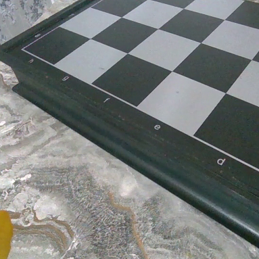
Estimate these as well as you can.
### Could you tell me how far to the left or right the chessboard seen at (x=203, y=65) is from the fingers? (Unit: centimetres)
It comes to 4.2 centimetres to the right.

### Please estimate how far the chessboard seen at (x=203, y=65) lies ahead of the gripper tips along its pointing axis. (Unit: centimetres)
11.6 centimetres more.

